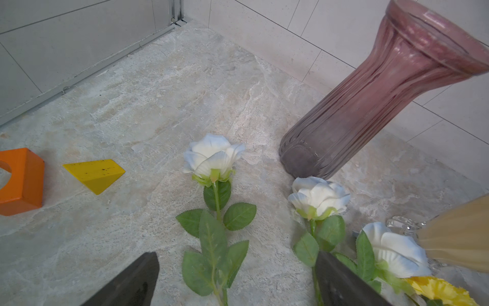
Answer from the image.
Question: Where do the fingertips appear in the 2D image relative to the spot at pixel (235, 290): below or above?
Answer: above

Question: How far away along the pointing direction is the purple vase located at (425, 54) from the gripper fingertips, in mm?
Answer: 101 mm

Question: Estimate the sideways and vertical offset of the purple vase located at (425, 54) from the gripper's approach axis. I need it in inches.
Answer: right by 6.1 in, up by 3.8 in

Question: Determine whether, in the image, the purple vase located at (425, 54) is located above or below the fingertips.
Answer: above

